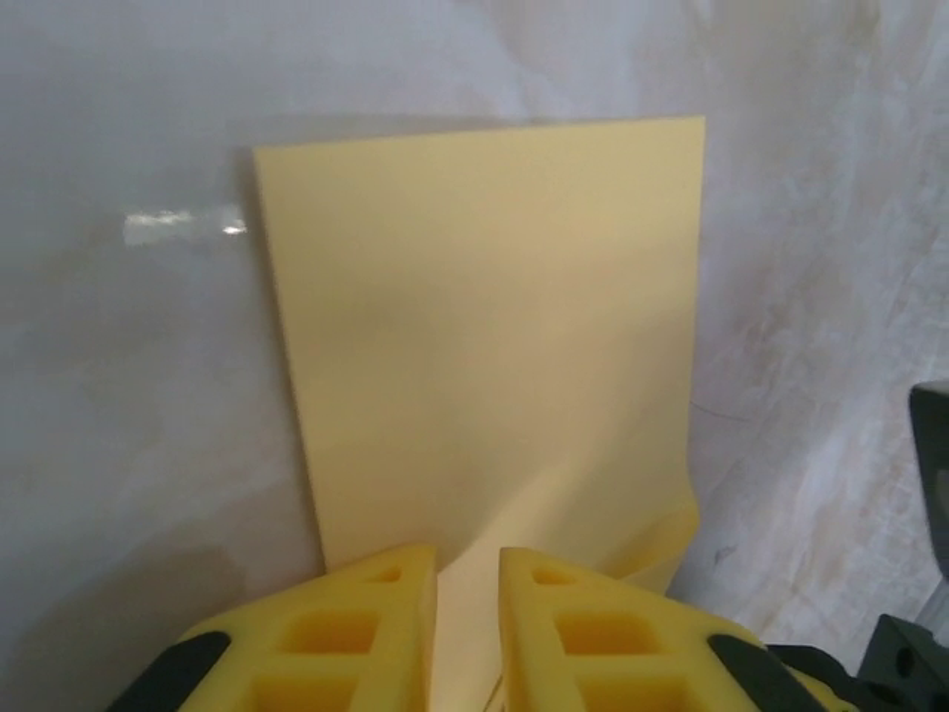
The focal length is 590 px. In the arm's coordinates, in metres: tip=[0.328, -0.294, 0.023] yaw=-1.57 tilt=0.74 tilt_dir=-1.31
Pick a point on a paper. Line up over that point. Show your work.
Paper: pixel (490, 341)
Where the gripper would land: (442, 554)
Error right in the picture ≈ 0.010 m
Error up in the picture ≈ 0.036 m
Picture right, in the arm's axes = (cos(yaw), sin(yaw)) = (cos(-1.57), sin(-1.57)) = (0.001, -1.000)
Picture up, in the arm's axes = (-sin(yaw), cos(yaw)) = (1.000, 0.001)
Move = error right · picture right + error up · picture up = 0.010 · (0.001, -1.000) + 0.036 · (1.000, 0.001) = (0.036, -0.010) m
New position = tip + move = (0.328, -0.294) + (0.036, -0.010) = (0.364, -0.304) m
Distance to move = √(0.036² + (-0.010)²) = 0.037 m
Lined up before the move (within 0.02 m)? 0.037 ≥ 0.02, so no
